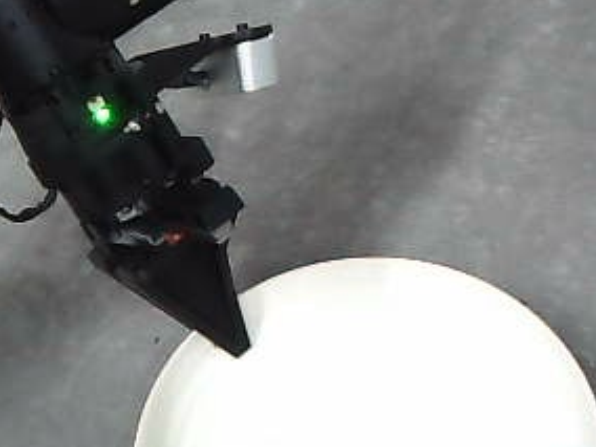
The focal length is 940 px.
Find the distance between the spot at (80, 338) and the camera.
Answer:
54.4 cm or so.
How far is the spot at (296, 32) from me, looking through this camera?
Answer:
I'd say 69.4 cm.
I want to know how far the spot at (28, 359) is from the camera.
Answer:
About 54.0 cm.
